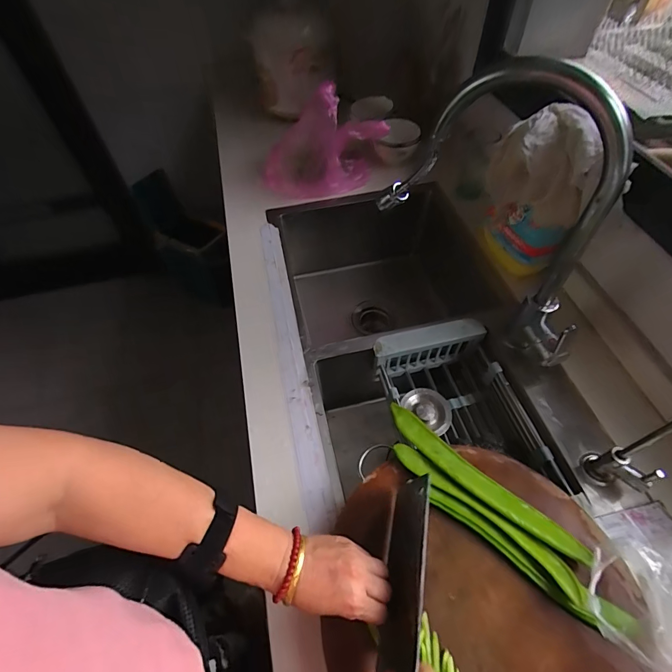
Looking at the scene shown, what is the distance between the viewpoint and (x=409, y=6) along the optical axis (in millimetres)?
937

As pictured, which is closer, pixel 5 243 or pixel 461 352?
pixel 461 352

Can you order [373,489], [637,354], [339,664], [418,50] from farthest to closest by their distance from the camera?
[418,50] > [637,354] > [373,489] > [339,664]

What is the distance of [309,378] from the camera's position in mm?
601

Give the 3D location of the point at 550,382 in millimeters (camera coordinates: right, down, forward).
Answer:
(336, 72, 592)

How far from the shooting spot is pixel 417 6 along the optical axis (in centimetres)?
94.5

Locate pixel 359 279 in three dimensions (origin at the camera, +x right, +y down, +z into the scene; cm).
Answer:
(6.4, -15.1, 100.6)

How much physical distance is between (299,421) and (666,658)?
44.8 cm

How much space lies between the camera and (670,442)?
0.516m

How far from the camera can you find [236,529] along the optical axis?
0.338m

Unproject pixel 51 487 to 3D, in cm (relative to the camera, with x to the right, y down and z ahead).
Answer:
(-19.1, 10.2, 25.5)

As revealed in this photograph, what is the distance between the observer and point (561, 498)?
45.7 centimetres

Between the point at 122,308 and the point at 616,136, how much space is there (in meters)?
1.760

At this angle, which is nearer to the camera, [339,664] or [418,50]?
[339,664]

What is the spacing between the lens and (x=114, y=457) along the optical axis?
30.4cm

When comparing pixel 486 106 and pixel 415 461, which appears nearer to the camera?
pixel 415 461

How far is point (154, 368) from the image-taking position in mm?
1627

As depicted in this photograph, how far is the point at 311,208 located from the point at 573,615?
80.8 cm

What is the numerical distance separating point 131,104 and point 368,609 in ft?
4.109

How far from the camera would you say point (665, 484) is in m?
0.517

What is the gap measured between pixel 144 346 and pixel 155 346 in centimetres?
4.4

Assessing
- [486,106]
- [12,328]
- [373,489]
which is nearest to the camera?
[373,489]

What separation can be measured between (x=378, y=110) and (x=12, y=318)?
1.599 m
